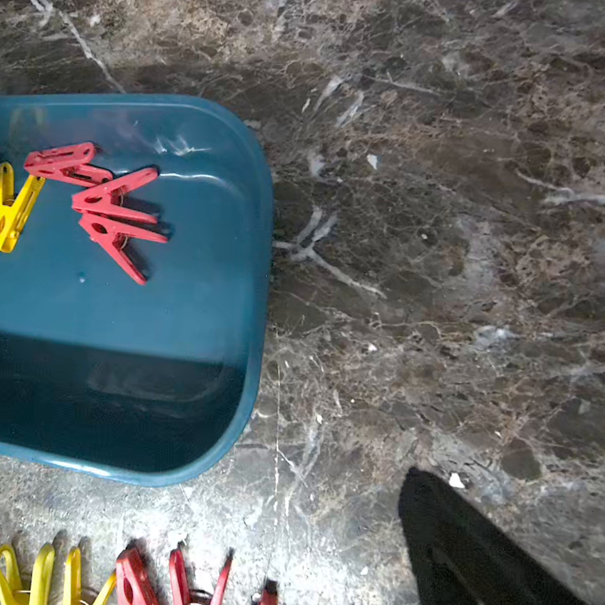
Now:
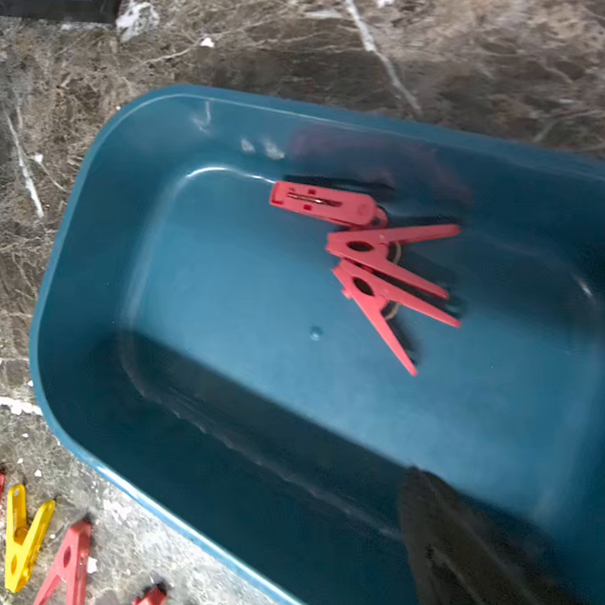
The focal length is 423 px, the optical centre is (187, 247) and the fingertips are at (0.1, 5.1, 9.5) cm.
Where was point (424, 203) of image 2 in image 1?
[132, 158]
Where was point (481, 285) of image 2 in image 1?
[179, 210]
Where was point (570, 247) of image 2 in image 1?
[219, 166]
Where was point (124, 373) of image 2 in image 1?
out of view
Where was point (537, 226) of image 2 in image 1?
[197, 156]
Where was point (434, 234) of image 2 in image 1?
[141, 179]
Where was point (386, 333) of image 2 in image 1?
[121, 260]
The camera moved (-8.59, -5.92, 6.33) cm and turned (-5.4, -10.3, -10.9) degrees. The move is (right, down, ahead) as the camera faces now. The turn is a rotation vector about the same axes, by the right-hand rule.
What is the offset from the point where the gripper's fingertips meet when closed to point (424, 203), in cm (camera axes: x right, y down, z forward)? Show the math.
Same point in image 1: (132, 158)
Lens distortion: small
With the camera's turn undone = (132, 158) rotated by (5.4, 10.3, 10.9) degrees = (230, 114)
Parallax in x = 230 - 424 = -194 px
Pixels from centre = 230 - 187 = 43 px
Depth = (focal length * move right - pixels from centre * move ahead) / parallax = (423 * (-8.59) - 43 * 6.33) / (-194) = (-3633.57 - 272.19) / (-194) = -3905.76 / (-194) = 20.1 cm
Right of the camera: about 11.3 cm
Down from the camera: about -1.9 cm
Offset = (right, down, depth) - fingertips = (11.3, -1.9, 20.1) - (0.1, 5.1, 9.5) = (11.2, -7.0, 10.6) cm
Is that point where the fingertips would close? no
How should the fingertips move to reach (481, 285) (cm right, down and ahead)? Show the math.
Same point in image 1: (179, 210)
Lens distortion: small
With the camera's turn undone = (179, 210) rotated by (5.4, 10.3, 10.9) degrees = (267, 175)
Parallax in x = 267 - 481 = -214 px
Pixels from centre = 267 - 187 = 80 px
Depth = (focal length * move right - pixels from centre * move ahead) / parallax = (423 * (-8.59) - 80 * 6.33) / (-214) = (-3633.57 - 506.4) / (-214) = -4139.97 / (-214) = 19.3 cm
Right of the camera = (x - centre x) * depth / focal length = (481 - 187) * 19.3 / 423 = 13.4 cm
Down from the camera = (y - centre y) * depth / focal length = (285 - 247) * 19.3 / 423 = 1.7 cm
Offset = (right, down, depth) - fingertips = (13.4, 1.7, 19.3) - (0.1, 5.1, 9.5) = (13.3, -3.4, 9.8) cm
Is that point where the fingertips would close? no
